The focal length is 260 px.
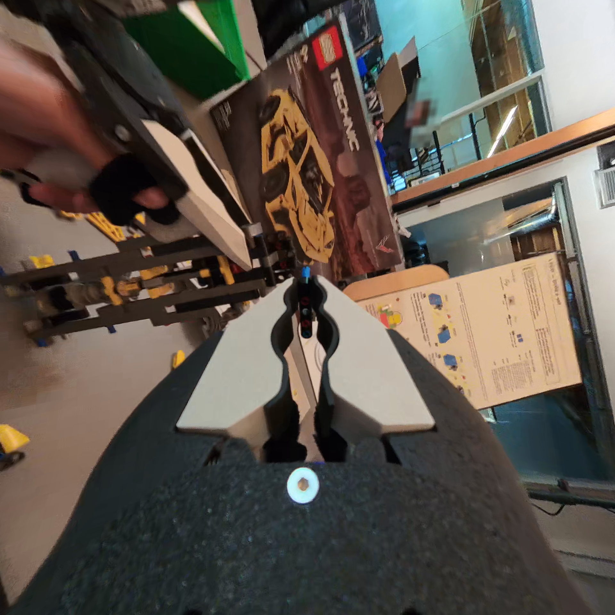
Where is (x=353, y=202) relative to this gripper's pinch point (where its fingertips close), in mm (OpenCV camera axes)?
(82, -171, 307)

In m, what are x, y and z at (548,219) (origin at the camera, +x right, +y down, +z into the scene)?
(3.070, -1.125, 3.290)

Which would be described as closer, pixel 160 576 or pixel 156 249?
pixel 160 576

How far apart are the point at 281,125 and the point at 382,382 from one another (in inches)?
20.14

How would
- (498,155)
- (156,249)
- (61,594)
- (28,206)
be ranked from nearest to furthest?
(61,594) < (156,249) < (28,206) < (498,155)

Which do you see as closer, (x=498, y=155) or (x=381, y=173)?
(x=381, y=173)

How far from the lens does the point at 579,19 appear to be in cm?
255.3

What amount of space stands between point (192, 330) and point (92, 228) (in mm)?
161

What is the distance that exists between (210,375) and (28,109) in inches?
6.83

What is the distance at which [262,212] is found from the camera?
523 mm

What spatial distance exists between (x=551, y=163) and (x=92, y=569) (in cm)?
434.3

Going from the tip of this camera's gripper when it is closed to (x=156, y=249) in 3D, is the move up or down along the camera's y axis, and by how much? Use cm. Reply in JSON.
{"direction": "up", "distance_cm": 2.8}

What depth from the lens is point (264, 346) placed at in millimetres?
88

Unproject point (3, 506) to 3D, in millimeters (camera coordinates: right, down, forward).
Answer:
(-225, 147, 191)

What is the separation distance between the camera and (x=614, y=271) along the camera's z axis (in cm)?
282.7

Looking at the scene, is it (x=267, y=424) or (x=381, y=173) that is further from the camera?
(x=381, y=173)

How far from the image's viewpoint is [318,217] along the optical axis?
0.489 meters

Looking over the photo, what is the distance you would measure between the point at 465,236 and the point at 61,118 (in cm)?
414.8

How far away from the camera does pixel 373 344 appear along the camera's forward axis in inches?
3.49

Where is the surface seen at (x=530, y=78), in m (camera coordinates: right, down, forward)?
(2.455, -2.515, 2.836)

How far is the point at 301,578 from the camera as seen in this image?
39mm

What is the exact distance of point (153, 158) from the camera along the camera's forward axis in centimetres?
13.8

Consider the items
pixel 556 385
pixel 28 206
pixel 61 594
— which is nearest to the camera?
pixel 61 594

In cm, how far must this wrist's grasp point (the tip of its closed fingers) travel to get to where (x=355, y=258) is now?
36.3

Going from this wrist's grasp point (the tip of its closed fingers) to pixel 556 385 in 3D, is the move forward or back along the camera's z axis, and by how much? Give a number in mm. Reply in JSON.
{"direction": "forward", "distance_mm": 393}

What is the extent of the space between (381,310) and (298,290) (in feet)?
1.456

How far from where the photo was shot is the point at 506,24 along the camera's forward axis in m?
3.016
